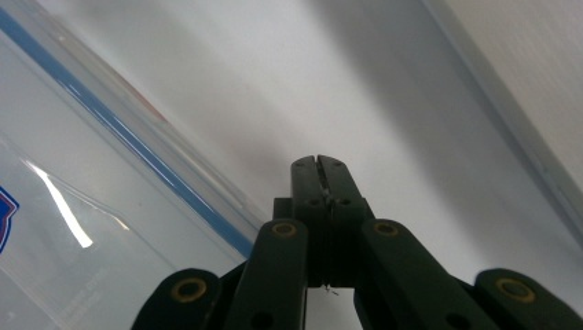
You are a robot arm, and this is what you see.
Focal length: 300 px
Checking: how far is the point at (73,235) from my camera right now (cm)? That's 15.4 centimeters.
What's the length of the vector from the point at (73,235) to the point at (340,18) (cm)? Roughly 17.6 centimeters.
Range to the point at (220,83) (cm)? I'd estimate 15.1 centimeters.
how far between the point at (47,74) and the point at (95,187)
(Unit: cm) approx 6.2 centimeters
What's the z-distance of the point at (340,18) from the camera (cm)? Roughly 14.7 centimeters.
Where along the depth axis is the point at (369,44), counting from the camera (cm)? Its depth is about 14.6 centimeters.
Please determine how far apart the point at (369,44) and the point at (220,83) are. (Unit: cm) Estimated: 7.6 centimeters.
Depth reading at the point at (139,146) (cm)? That's 15.0 centimeters.
